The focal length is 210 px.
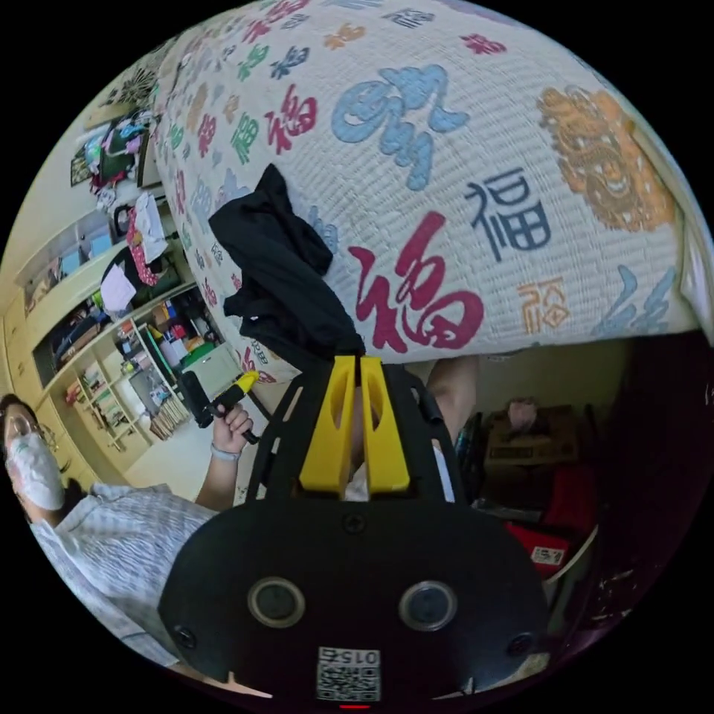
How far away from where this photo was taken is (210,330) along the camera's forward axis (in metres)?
2.165

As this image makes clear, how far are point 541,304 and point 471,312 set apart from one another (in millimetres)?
81

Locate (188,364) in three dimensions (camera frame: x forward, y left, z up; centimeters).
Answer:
(174.2, 174.0, -0.7)

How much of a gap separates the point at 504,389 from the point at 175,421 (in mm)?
2525

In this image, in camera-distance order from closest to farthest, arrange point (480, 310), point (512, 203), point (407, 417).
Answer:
1. point (407, 417)
2. point (512, 203)
3. point (480, 310)

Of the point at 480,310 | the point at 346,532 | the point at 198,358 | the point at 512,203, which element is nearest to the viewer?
the point at 346,532

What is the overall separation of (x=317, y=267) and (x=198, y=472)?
9.659ft

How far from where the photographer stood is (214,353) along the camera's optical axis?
187.5 cm

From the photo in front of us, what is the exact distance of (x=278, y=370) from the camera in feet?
1.921

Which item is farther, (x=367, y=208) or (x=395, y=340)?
(x=395, y=340)

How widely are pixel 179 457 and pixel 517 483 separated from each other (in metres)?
3.071

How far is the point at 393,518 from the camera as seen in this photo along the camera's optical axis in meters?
0.045

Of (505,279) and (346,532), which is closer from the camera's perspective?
(346,532)

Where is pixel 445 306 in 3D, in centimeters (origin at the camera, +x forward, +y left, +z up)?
(22.5, -10.3, 6.7)

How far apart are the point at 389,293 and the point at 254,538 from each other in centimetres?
26.8

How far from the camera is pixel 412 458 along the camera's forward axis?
2.60 inches

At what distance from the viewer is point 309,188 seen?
223 mm

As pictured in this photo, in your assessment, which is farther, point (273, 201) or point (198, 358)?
point (198, 358)

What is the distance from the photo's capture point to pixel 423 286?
22.8 centimetres

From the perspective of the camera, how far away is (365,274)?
0.863ft

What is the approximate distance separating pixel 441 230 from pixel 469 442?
85.0 cm

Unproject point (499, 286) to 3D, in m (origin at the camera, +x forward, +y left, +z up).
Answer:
(0.179, -0.147, 0.079)

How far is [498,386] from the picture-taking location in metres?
0.734
